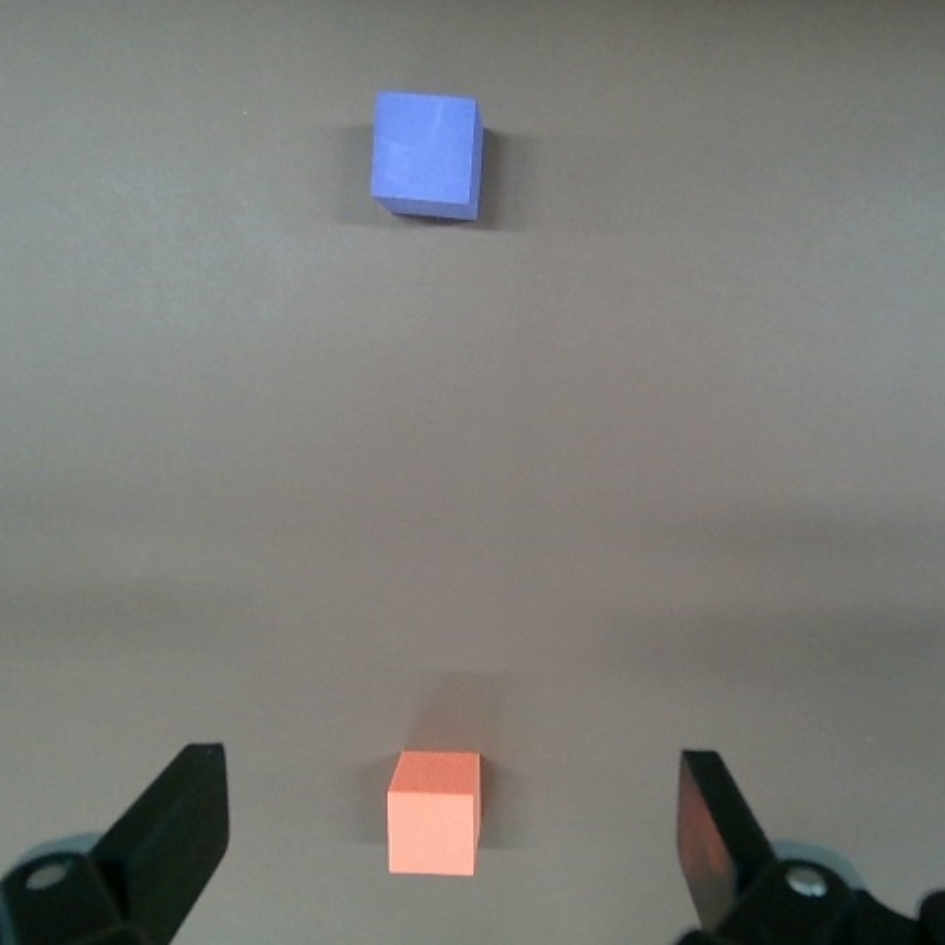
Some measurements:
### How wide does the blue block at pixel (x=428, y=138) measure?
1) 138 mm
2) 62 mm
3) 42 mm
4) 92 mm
2) 62 mm

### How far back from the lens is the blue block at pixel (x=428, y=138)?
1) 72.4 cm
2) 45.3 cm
2) 45.3 cm

